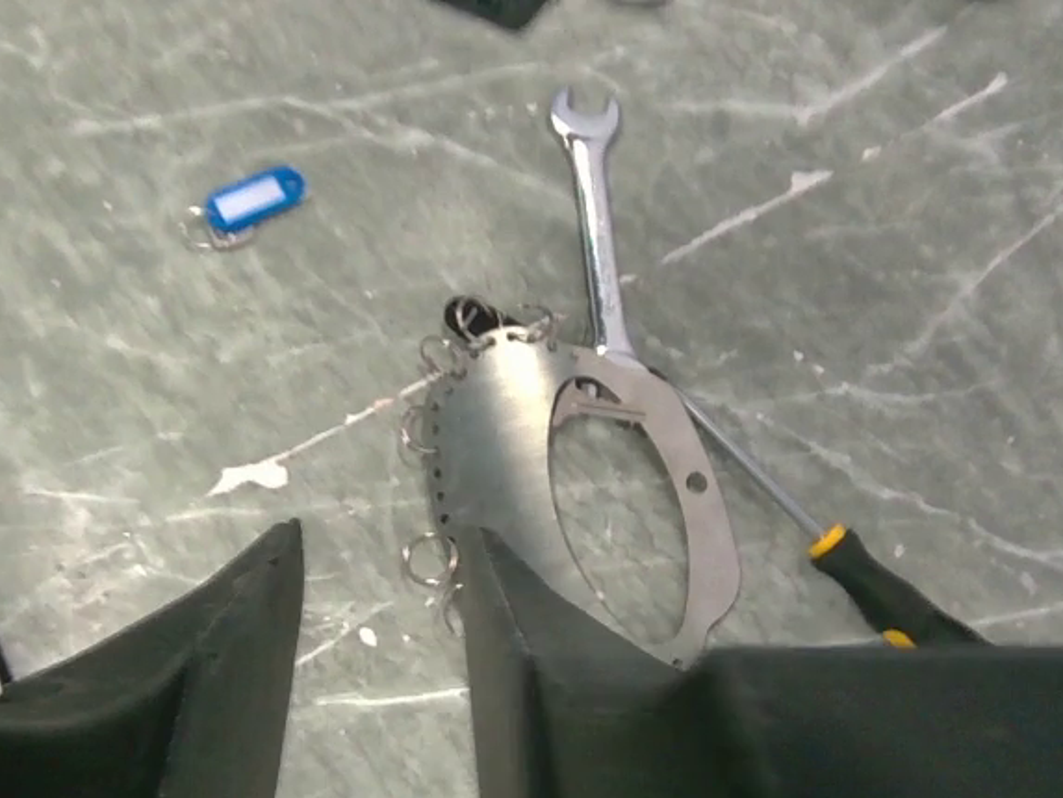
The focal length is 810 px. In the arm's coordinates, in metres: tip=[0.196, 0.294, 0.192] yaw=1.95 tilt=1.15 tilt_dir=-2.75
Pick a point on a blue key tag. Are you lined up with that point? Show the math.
Blue key tag: pixel (260, 195)
Going straight down, the gripper lands at: (410, 616)
Gap right in the image ≈ -0.071 m
Gap up in the image ≈ 0.192 m
Image right, in the arm's axes = (cos(yaw), sin(yaw)) = (cos(1.95), sin(1.95)) = (-0.370, 0.929)
Image up, in the arm's axes = (-sin(yaw), cos(yaw)) = (-0.929, -0.370)
Move = gap right × image right + gap up × image up = -0.071 × (-0.370, 0.929) + 0.192 × (-0.929, -0.370) = (-0.152, -0.137) m
Target = tip + move = (0.196, 0.294) + (-0.152, -0.137) = (0.044, 0.157) m
Length of the move = √((-0.152)² + (-0.137)²) = 0.205 m
Lined up (within 0.02 m)? 0.205 ≥ 0.02, so no
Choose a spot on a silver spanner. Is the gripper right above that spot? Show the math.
Silver spanner: pixel (583, 130)
Going straight down, the gripper lands at: (410, 616)
Gap right in the image ≈ 0.082 m
Gap up in the image ≈ 0.228 m
Image right, in the arm's axes = (cos(yaw), sin(yaw)) = (cos(1.95), sin(1.95)) = (-0.370, 0.929)
Image up, in the arm's axes = (-sin(yaw), cos(yaw)) = (-0.929, -0.370)
Move = gap right × image right + gap up × image up = 0.082 × (-0.370, 0.929) + 0.228 × (-0.929, -0.370) = (-0.242, -0.008) m
Target = tip + move = (0.196, 0.294) + (-0.242, -0.008) = (-0.046, 0.286) m
Length of the move = √((-0.242)² + (-0.008)²) = 0.242 m
Lined up (within 0.02 m)? 0.242 ≥ 0.02, so no
